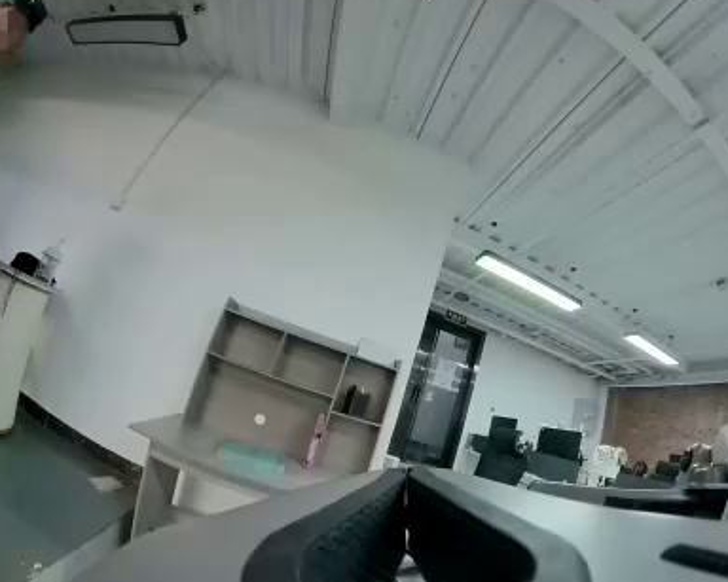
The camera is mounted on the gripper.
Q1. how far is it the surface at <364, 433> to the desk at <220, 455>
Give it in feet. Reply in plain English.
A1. The real-world distance between the surface at <364, 433> and the desk at <220, 455> is approximately 2.3 ft.

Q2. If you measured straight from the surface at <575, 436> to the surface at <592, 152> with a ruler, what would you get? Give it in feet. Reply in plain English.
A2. The 3D distance between the surface at <575, 436> and the surface at <592, 152> comes to 8.1 ft.

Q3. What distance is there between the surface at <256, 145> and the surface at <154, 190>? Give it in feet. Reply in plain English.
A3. Taking depth into account, the surface at <256, 145> and the surface at <154, 190> are 2.2 ft apart.

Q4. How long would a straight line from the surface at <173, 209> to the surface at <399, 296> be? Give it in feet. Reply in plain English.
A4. The vector from the surface at <173, 209> to the surface at <399, 296> has a length of 4.6 ft.

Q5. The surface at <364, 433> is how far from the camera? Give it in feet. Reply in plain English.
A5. The distance between the lens and the surface at <364, 433> is 4.3 ft.

